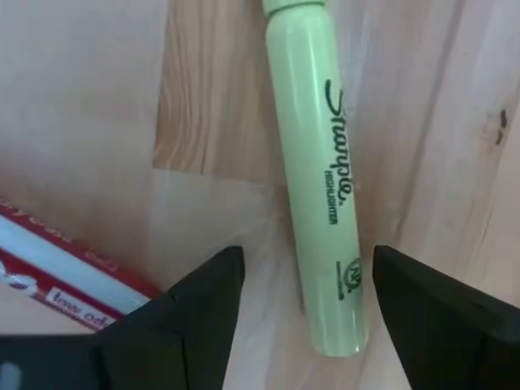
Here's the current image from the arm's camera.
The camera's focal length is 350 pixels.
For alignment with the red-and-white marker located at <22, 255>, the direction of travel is left.
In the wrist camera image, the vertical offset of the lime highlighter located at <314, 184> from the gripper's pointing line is 2.9 centimetres up.
